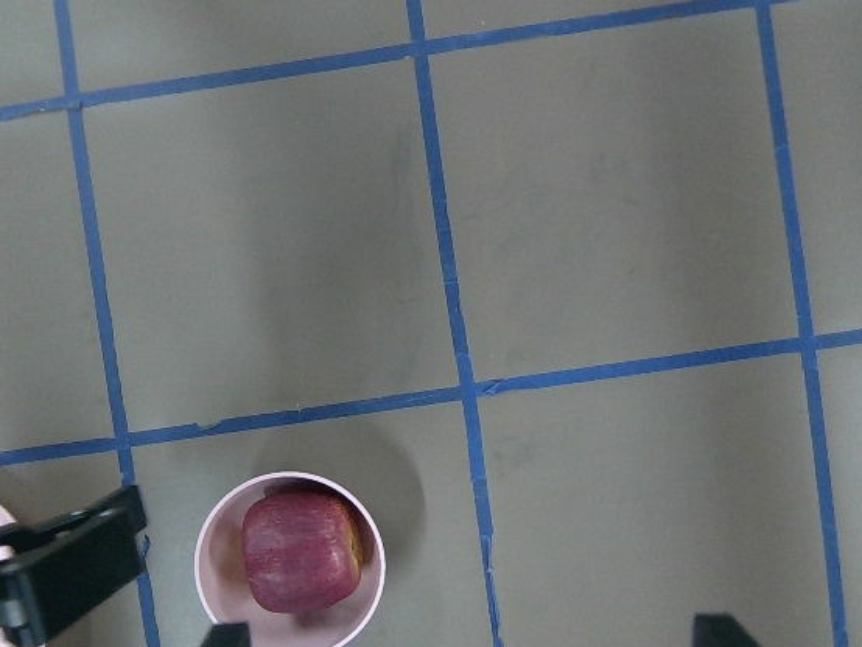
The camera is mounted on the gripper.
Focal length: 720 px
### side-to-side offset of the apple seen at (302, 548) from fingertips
Left 8.2 centimetres.

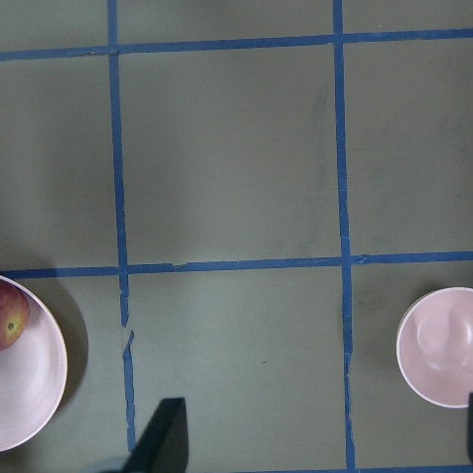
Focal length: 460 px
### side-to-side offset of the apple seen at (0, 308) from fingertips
Left 29.5 centimetres.

